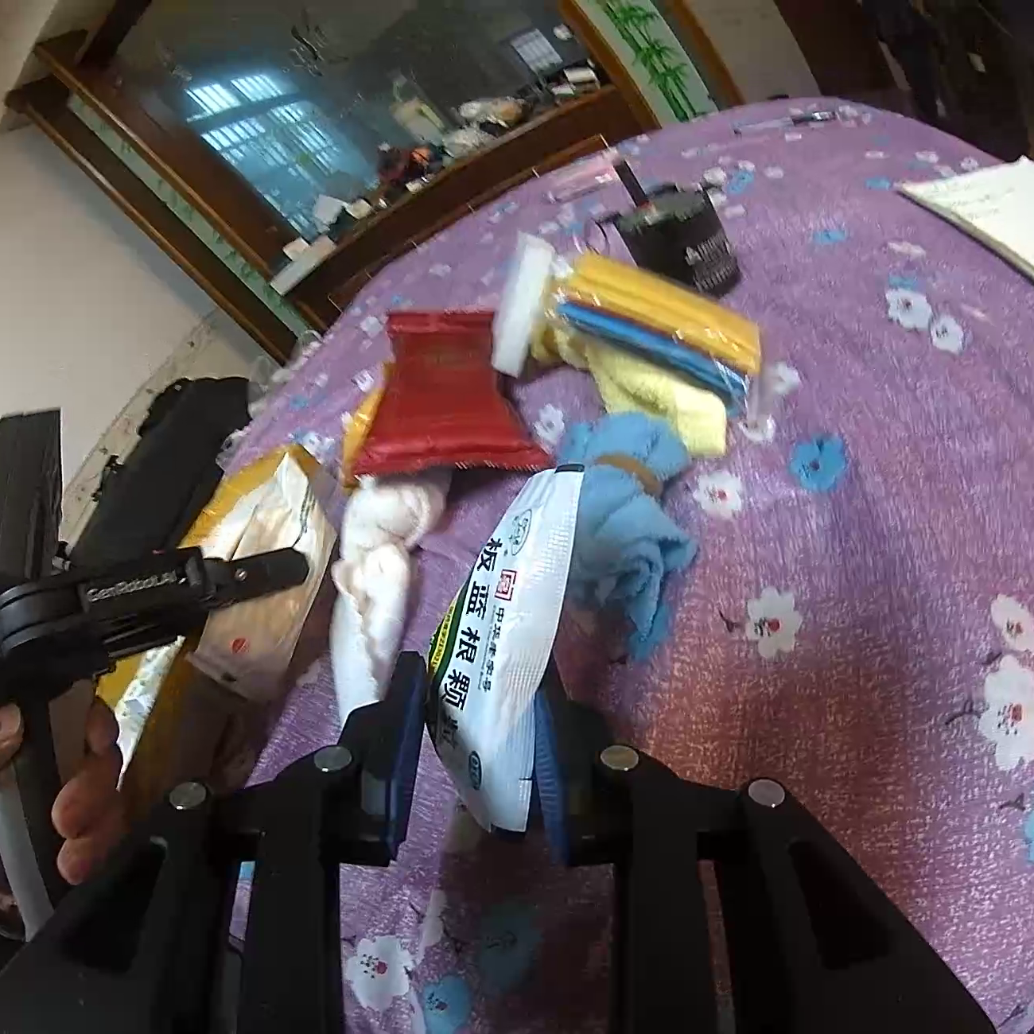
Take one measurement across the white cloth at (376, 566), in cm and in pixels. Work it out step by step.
Real size ≈ 10.0 cm
Edge pixels: (336, 695), (405, 476)
Size in the image = sqrt((405 - 336)^2 + (695 - 476)^2) = 230 px
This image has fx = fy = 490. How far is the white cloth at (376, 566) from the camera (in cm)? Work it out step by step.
Depth = focal length * real size / size in the image = 490 * 10.0 / 230 = 21.3 cm
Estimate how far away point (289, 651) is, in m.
0.208
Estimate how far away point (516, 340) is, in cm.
22.6
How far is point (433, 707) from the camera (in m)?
0.112
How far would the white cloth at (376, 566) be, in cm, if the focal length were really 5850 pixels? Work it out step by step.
Depth = focal length * real size / size in the image = 5850 * 10.0 / 230 = 254.3 cm
